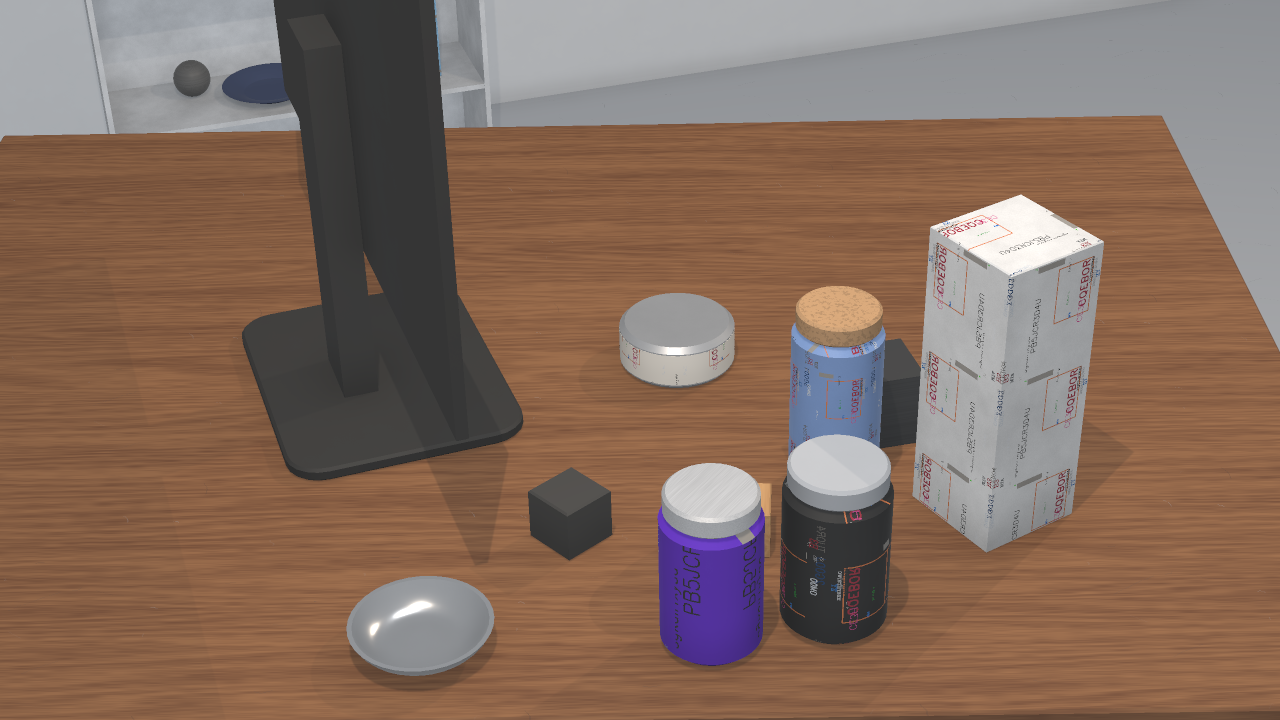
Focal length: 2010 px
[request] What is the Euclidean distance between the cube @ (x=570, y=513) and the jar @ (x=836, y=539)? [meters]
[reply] 0.19
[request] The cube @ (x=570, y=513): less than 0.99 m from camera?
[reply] no
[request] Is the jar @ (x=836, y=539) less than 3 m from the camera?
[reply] yes
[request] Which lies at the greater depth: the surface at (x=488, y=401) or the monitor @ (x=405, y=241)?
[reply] surface at (x=488, y=401)
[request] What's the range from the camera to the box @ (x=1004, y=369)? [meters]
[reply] 1.22
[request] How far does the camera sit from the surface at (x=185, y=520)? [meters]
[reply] 1.34
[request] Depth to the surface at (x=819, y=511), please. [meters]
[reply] 1.17
